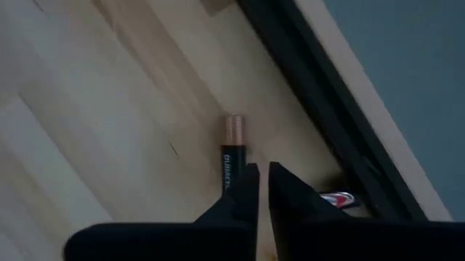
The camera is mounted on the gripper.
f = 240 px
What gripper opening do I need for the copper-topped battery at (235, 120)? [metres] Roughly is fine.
0.01 metres
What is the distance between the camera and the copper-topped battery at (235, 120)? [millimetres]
131 millimetres
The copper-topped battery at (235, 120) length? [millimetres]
17 millimetres
